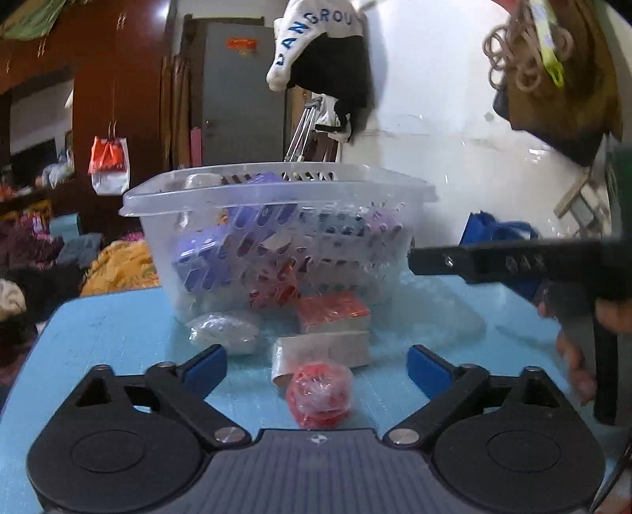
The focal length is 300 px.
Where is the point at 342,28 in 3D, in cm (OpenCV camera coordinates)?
(12.4, -118.3, 99.4)

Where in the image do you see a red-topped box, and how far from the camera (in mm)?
(334, 314), 243 mm

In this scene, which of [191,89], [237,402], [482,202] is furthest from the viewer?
[191,89]

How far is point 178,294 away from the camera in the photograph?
0.776ft

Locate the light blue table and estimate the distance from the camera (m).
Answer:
(111, 324), 0.247 m

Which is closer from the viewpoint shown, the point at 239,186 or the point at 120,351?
the point at 239,186

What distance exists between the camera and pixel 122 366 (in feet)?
0.658

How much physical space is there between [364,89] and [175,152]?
1739 mm

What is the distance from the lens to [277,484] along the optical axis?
0.046 meters

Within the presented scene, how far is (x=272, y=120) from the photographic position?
236.8cm

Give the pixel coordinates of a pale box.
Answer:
(324, 348)

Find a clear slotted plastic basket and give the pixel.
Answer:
(277, 194)

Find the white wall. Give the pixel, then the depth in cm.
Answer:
(435, 99), 81.3 cm

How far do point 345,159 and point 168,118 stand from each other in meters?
1.582

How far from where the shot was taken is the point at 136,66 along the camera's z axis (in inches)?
56.75

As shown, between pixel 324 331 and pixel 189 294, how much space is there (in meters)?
0.119

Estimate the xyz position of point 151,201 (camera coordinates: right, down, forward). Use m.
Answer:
(-0.117, -0.057, 0.180)

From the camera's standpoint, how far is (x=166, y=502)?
37mm

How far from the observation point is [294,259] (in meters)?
0.246

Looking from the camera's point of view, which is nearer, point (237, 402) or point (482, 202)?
point (237, 402)

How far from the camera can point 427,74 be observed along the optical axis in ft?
2.640

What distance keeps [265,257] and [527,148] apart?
2.411ft
